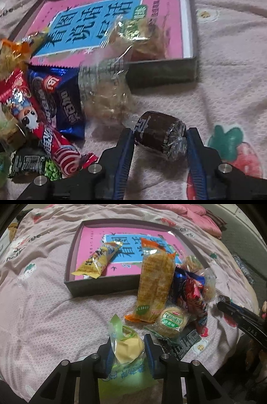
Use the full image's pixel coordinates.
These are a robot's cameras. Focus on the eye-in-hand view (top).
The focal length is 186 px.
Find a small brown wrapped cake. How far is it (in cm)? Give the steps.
Pixel: (155, 128)
Edges: (154, 152), (171, 115)
Apparent size = √((171 - 154)² + (152 - 115)²) = 41 px
Actual size ≈ 2.6 cm
Distance = focal length × actual size / apparent size = 186 × 2.6 / 41 = 11.8 cm
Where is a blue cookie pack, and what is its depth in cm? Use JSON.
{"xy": [63, 98], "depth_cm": 14.0}
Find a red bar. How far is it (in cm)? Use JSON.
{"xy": [42, 125], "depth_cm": 12.6}
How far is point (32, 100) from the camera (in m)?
0.133
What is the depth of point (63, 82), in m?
0.137
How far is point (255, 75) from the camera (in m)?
0.144
